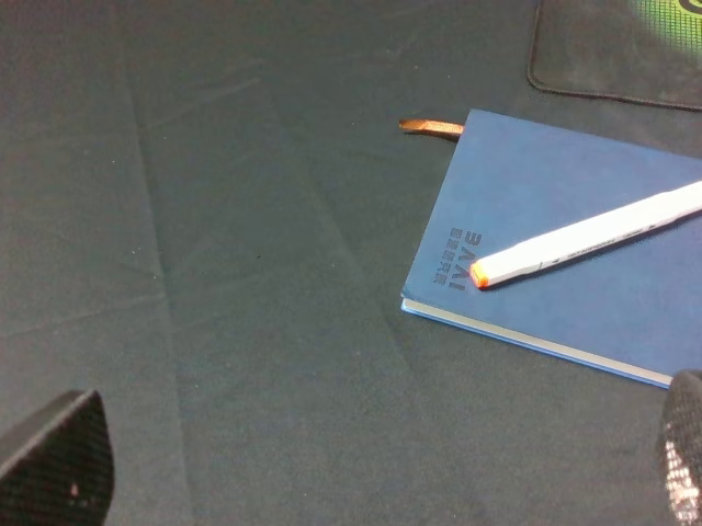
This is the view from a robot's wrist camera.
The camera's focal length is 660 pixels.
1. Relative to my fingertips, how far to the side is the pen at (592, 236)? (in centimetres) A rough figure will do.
13 centimetres to the right.
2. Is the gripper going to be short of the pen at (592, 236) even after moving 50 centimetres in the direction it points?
No.
